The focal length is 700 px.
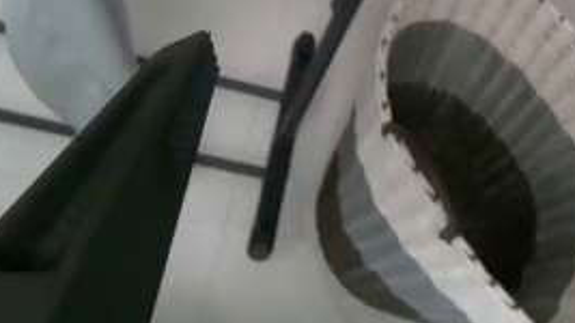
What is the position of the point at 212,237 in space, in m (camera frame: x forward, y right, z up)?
(1.185, -0.113, -0.118)

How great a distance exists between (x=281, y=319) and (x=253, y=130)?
0.318 m

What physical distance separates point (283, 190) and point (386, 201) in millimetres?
365

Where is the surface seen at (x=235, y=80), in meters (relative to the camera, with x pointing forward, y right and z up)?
(1.263, -0.086, 0.145)

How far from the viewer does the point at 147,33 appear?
127.3 cm

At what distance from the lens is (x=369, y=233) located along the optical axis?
95.8 cm

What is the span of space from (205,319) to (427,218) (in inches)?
19.24

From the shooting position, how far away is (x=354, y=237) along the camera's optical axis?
1.015 metres

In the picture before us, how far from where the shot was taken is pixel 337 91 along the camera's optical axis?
129.6cm

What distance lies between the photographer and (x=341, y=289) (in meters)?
1.188

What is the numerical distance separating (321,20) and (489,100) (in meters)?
0.390

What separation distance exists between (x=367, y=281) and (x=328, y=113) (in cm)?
34.3

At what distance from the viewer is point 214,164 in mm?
1209

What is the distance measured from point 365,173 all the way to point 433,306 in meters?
0.209

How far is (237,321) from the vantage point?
1.156 meters

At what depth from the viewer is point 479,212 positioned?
1118mm

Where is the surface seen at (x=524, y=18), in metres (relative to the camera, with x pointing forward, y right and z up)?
(0.942, 0.338, 0.204)

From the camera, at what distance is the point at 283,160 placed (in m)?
1.206
